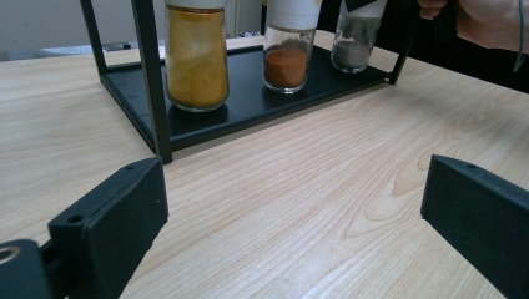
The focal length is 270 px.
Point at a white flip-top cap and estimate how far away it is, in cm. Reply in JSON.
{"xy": [291, 14], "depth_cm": 32.5}
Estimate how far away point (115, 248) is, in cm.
6.4
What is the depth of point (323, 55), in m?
0.54
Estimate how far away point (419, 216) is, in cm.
23.2
